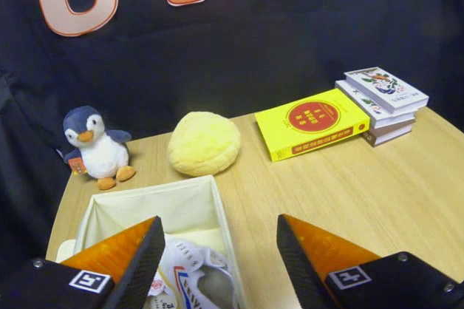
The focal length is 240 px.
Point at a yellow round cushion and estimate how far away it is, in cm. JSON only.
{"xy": [204, 143], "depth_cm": 48.8}
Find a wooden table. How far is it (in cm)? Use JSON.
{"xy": [402, 194], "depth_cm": 37.6}
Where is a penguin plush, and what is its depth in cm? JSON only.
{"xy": [97, 145], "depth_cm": 51.3}
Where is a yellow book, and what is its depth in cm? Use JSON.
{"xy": [312, 123], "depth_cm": 56.2}
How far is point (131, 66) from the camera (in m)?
0.693
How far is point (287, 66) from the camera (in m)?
0.733
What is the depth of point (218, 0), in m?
0.600
